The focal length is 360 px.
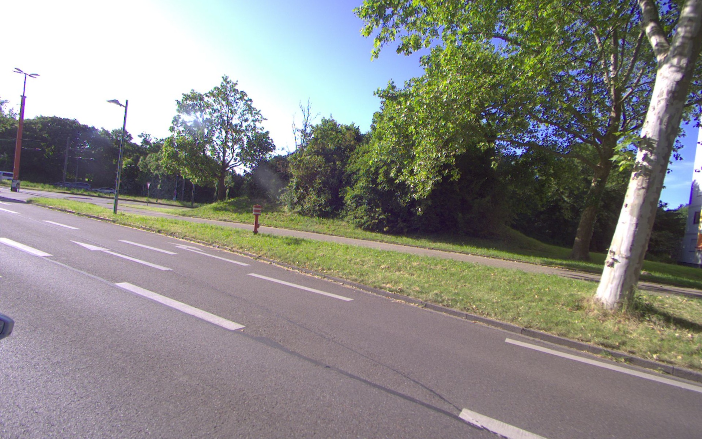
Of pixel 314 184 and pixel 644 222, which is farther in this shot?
pixel 314 184

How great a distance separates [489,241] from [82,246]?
56.5 ft

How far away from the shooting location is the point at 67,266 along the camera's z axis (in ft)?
24.0

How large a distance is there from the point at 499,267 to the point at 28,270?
11719 mm

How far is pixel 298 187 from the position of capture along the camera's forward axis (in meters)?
25.6

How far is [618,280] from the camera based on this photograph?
274 inches

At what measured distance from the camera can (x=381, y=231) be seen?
20.0 m

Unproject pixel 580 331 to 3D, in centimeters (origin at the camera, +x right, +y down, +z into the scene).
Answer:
(393, 170, 622)

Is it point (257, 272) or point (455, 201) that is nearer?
point (257, 272)

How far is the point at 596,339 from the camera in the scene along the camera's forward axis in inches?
235

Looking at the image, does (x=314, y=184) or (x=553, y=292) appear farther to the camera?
(x=314, y=184)

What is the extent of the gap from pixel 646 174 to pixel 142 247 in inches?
507

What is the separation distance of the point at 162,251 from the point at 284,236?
22.2 feet

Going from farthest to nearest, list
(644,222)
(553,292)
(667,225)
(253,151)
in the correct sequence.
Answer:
(667,225) → (253,151) → (553,292) → (644,222)

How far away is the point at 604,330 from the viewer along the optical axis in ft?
20.8

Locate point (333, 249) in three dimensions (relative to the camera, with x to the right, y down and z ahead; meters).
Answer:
(-0.69, 0.70, 12.87)

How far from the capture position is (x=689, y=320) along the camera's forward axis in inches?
269

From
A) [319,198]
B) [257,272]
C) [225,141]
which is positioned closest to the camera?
[257,272]

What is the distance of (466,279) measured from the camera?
9.49 m

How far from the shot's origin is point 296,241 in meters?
14.3

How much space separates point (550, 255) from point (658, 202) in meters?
12.5

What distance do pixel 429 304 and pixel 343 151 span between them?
19897 mm

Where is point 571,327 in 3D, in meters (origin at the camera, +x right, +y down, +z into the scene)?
(3.87, 1.66, 6.37)
